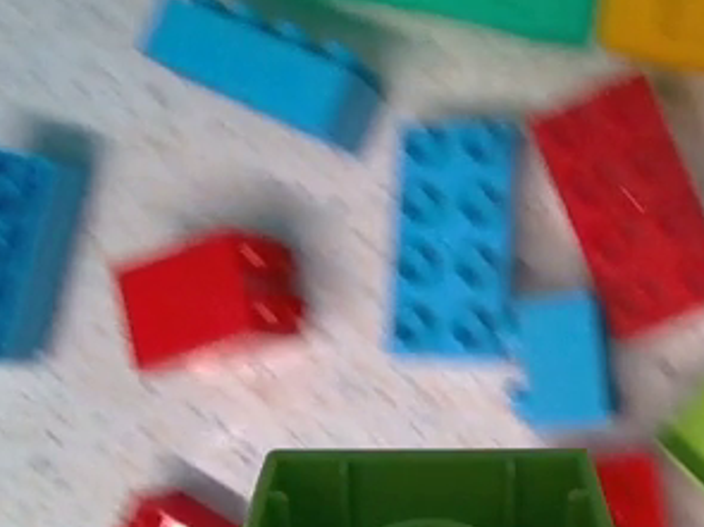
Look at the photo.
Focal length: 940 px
How wide should I open the fingers to get around the blue brick at pixel (311, 87) in centimetres?
2.5 cm
Can you tell me whether the blue brick at pixel (311, 87) or the blue lego at pixel (20, 201) is closer to the camera?
The blue brick
Measure how far the blue brick at pixel (311, 87) and the blue lego at pixel (20, 201) are from each other. In centimetres, please.
10.4 cm
